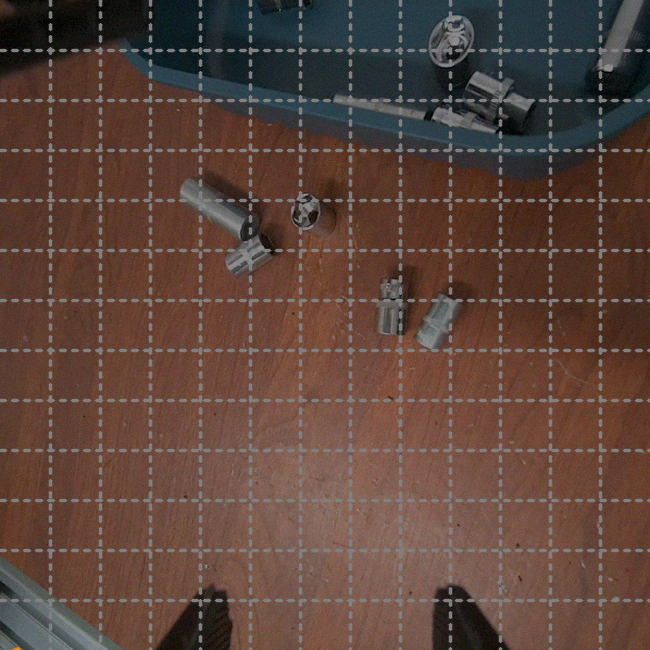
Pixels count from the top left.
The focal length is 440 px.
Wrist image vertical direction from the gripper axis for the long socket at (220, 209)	up
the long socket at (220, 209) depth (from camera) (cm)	24.5
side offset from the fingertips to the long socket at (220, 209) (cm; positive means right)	-6.7
